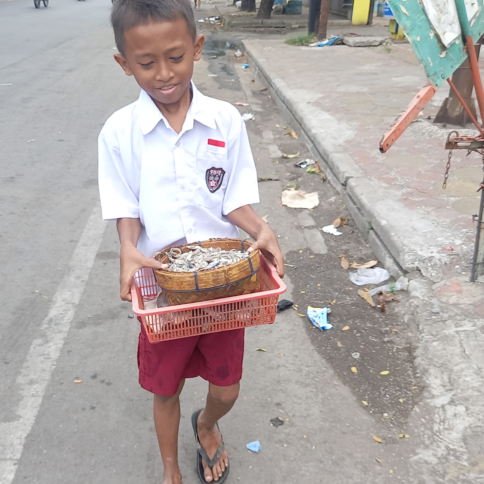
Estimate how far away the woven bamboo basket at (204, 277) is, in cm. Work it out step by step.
Endpoints: (155, 277), (260, 260)
Physical span ≈ 29.3 cm
Apparent span = sqrt((260 - 155)^2 + (277 - 260)^2) = 106 px
Focal length ≈ 580 px
Distance from the camera = focal length * physical span / apparent span = 580 * 29.3 / 106 = 160.3 cm
